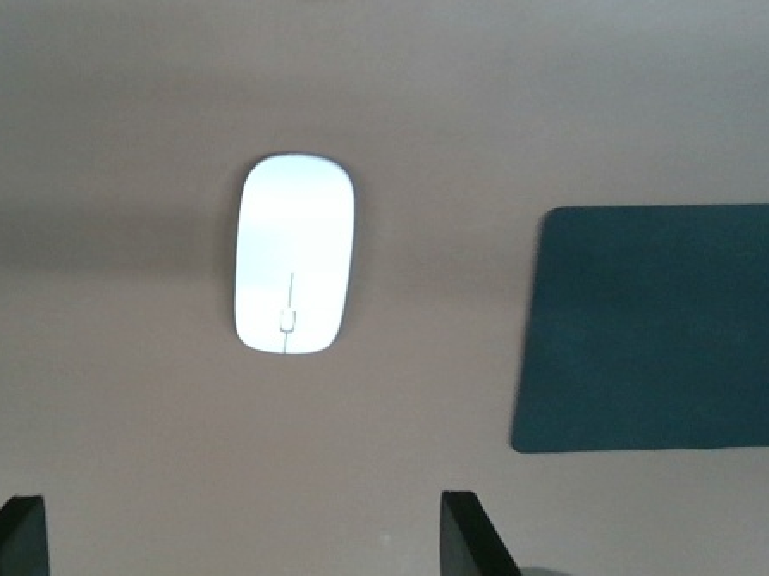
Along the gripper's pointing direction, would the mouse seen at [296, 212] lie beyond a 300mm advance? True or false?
false

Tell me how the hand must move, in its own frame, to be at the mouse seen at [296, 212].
right: 14mm, up: 67mm, forward: 180mm

